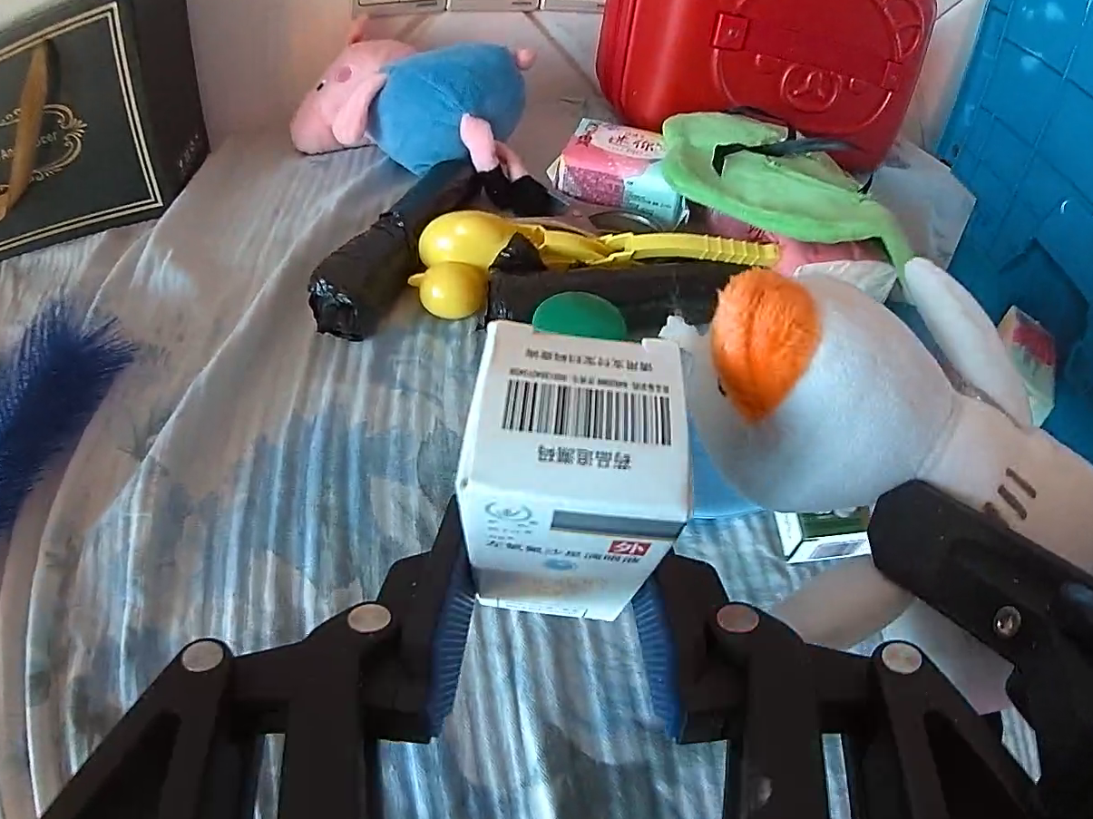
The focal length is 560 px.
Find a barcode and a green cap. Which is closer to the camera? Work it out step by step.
Barcode: at (587, 414), depth ≈ 7.5 cm
Green cap: at (580, 316), depth ≈ 23.9 cm
Comparison: 7.5 < 23.9
Answer: barcode
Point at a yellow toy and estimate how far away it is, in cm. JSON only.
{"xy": [477, 260], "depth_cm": 27.3}
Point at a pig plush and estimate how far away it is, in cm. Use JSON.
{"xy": [421, 96], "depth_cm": 32.2}
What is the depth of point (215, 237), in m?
0.31
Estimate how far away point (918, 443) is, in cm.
8.4
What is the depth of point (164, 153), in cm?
30.8
